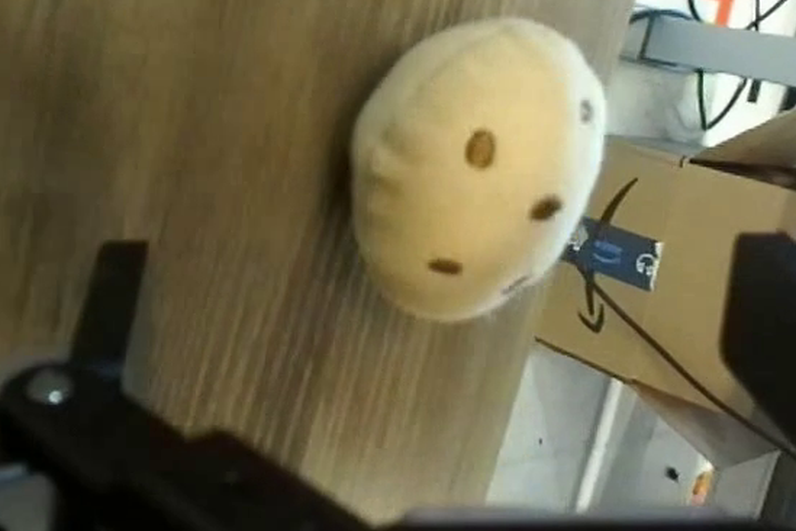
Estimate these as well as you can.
breadth of the plush toy at (480, 124):
40mm
